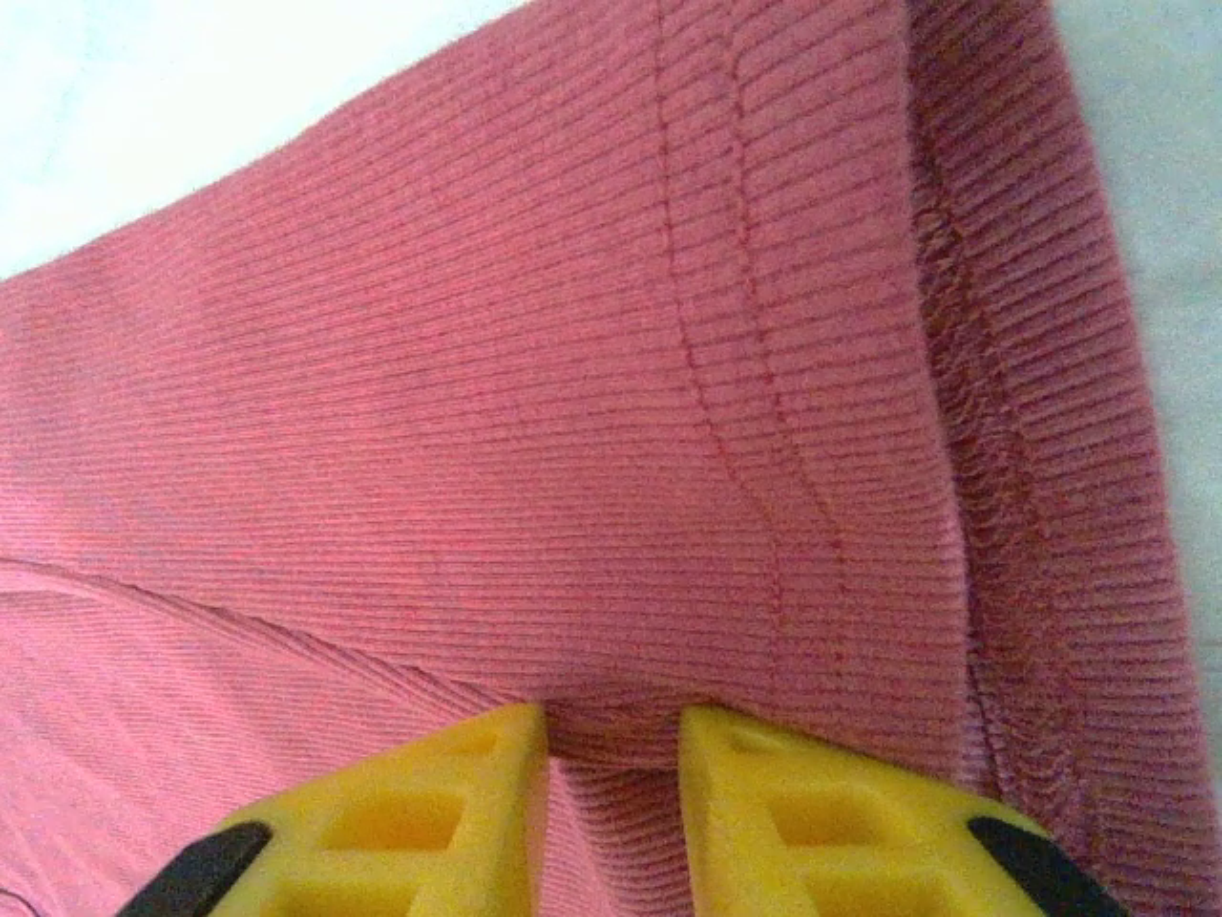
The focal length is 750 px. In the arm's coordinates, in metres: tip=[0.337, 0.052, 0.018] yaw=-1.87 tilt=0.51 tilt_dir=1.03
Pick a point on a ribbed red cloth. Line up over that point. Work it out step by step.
Ribbed red cloth: at (669, 354)
Spot straight below the gripper: (614, 743)
Error right in the image ≈ 0.007 m
Error up in the image ≈ 0.049 m
Image right, in the arm's axes = (cos(yaw), sin(yaw)) = (cos(-1.87), sin(-1.87)) = (-0.295, -0.956)
Image up, in the arm's axes = (-sin(yaw), cos(yaw)) = (0.956, -0.295)
Move = error right × image right + error up × image up = 0.007 × (-0.295, -0.956) + 0.049 × (0.956, -0.295) = (0.045, -0.021) m
Goal = tip + move = (0.337, 0.052) + (0.045, -0.021) = (0.382, 0.031) m
Length of the move = √(0.045² + (-0.021)²) = 0.050 m
Lined up already (within 0.02 m)? 0.050 ≥ 0.02, so no
